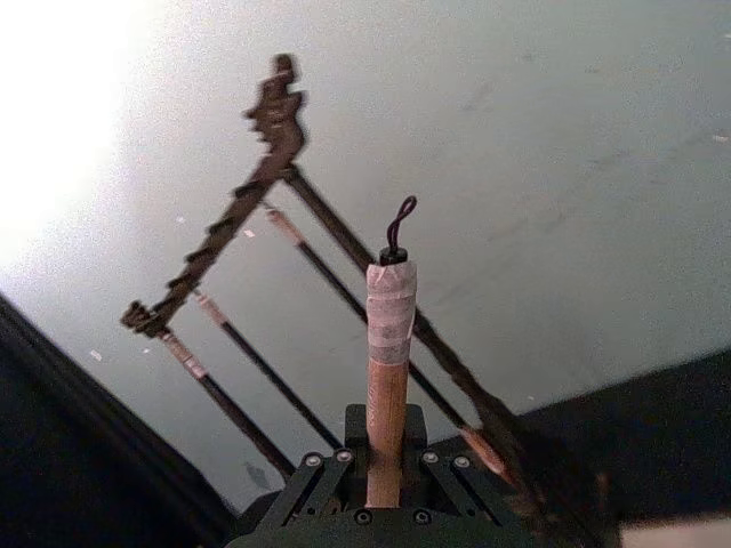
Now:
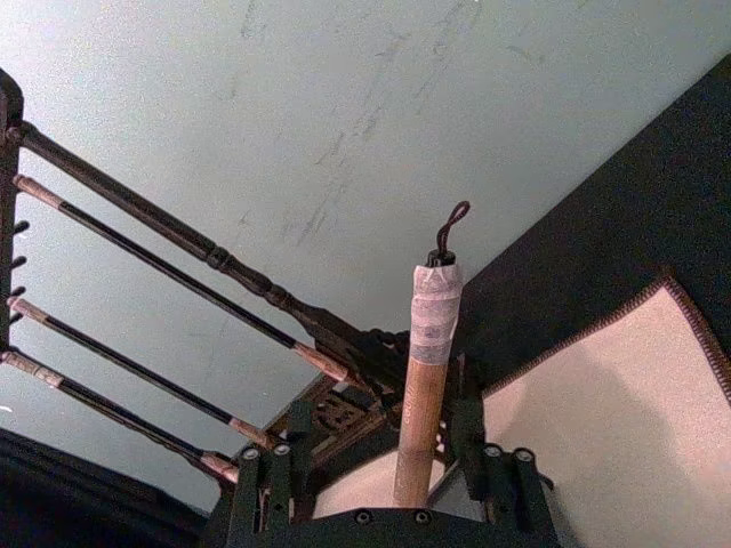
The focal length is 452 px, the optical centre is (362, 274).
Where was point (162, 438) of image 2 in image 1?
[269, 450]
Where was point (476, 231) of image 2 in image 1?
[626, 345]
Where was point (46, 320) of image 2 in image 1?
[224, 323]
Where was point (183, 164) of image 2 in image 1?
[356, 201]
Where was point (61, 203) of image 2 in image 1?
[300, 242]
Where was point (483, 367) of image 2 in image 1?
[619, 490]
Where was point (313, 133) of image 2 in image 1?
[497, 210]
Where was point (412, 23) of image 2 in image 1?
[642, 143]
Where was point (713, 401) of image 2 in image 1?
out of view
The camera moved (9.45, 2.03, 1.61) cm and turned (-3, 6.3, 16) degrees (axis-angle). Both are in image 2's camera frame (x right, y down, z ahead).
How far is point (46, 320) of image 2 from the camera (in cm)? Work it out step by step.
Same point in image 1: (224, 323)
Lens distortion: small
Corrected for the turn = (224, 323) rotated by (3, -6.3, -16) degrees = (186, 345)
Disparity in x = 186 - 46 = 140 px
Pixels from centre = 186 - 362 = -176 px
Depth = (focal length * move right - pixels from centre * move ahead) / disparity = (452 * 9.45 - (-176) * 1.61) / 140 = (4271.4 - (-283.36)) / 140 = 4554.76 / 140 = 32.5 cm
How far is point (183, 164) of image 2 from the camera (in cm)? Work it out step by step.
Same point in image 1: (356, 201)
Lens distortion: small
Corrected for the turn = (356, 201) rotated by (3, -6.3, -16) degrees = (283, 187)
Disparity in x = 283 - 183 = 100 px
Pixels from centre = 283 - 362 = -79 px
Depth = (focal length * move right - pixels from centre * move ahead) / disparity = (452 * 9.45 - (-79) * 1.61) / 100 = (4271.4 - (-127.19)) / 100 = 4398.59 / 100 = 44.0 cm
